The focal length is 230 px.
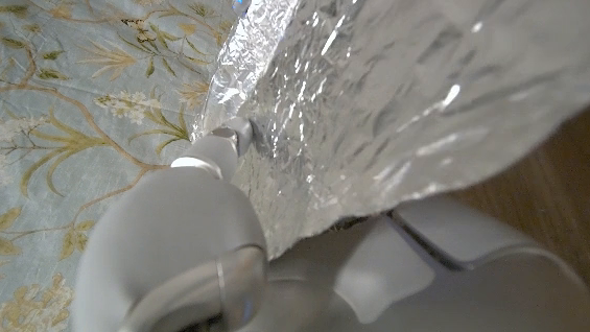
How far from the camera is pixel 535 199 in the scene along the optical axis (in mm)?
134

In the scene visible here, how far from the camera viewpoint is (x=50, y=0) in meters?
0.505

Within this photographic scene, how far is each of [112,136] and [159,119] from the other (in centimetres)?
8.6

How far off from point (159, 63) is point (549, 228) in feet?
2.151

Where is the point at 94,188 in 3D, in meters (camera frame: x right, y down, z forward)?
(-0.314, 0.033, 0.354)

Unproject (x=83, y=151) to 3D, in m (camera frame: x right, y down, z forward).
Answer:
(-0.347, -0.021, 0.373)

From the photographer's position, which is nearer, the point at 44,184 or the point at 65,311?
the point at 65,311

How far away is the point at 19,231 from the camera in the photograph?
0.959 ft

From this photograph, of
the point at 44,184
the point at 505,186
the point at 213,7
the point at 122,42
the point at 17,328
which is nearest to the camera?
the point at 505,186

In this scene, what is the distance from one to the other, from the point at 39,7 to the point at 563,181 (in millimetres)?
822

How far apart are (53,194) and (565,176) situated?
53.3 centimetres

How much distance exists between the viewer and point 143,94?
478mm

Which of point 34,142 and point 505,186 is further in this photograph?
point 34,142

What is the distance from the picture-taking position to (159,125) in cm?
45.9

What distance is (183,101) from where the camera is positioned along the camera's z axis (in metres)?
0.511

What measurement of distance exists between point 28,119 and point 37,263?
0.219 metres

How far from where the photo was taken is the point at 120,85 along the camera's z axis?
467 millimetres

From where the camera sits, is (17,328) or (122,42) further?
(122,42)

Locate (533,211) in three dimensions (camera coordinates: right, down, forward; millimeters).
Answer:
(135, 24, 134)

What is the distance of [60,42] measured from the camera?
0.460m

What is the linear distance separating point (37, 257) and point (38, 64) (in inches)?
13.06

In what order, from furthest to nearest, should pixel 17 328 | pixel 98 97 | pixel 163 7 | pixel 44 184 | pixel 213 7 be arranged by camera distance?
pixel 213 7 > pixel 163 7 > pixel 98 97 > pixel 44 184 > pixel 17 328

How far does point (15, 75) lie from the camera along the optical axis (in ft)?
1.277
